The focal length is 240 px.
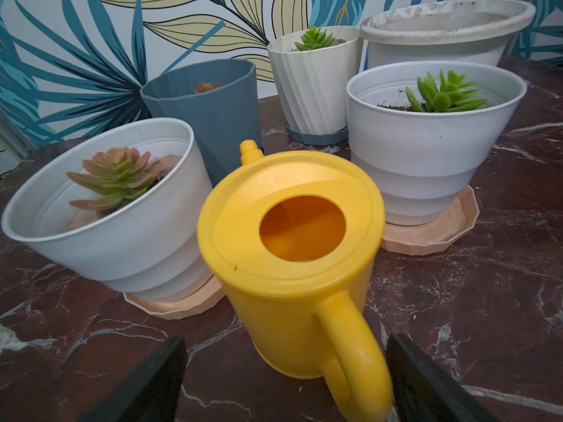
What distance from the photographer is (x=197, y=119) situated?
250 mm

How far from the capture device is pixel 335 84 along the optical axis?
0.322 metres

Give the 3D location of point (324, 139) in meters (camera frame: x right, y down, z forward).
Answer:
(0.069, -0.107, 0.372)

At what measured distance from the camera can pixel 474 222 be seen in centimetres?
21.5

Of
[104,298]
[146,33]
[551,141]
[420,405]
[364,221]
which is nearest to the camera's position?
[420,405]

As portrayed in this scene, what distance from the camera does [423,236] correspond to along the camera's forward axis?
0.758 ft

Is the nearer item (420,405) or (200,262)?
(420,405)

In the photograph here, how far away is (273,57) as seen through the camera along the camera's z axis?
0.328 m

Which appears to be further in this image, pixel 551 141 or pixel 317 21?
pixel 317 21

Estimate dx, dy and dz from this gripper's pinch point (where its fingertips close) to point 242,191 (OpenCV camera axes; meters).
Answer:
(-0.022, -0.060, 0.030)

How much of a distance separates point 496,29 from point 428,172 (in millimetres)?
148

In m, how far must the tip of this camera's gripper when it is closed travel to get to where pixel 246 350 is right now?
0.112

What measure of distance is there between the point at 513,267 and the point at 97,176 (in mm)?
345

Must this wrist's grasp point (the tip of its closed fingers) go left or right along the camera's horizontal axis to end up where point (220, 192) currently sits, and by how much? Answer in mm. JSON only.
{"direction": "left", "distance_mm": 34}

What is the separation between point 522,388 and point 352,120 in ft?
0.694

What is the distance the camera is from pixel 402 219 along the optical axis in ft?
0.759

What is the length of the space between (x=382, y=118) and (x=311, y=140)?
214 mm

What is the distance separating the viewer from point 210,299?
0.691 ft

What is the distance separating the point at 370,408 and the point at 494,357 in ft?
0.524

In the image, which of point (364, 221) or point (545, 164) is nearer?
point (364, 221)

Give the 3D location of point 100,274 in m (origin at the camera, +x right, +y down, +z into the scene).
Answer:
(-0.119, 0.039, 0.158)

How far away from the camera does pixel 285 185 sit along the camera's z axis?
0.128 meters

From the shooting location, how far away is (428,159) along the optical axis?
17.3 centimetres

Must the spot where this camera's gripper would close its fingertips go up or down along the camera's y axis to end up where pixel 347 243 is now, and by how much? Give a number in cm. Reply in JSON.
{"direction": "up", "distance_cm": 3.8}

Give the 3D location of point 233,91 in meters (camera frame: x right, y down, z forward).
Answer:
(-0.050, -0.118, 0.249)

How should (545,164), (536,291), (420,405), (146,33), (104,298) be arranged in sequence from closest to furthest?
(420,405) → (536,291) → (104,298) → (545,164) → (146,33)

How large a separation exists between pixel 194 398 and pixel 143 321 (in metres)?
0.085
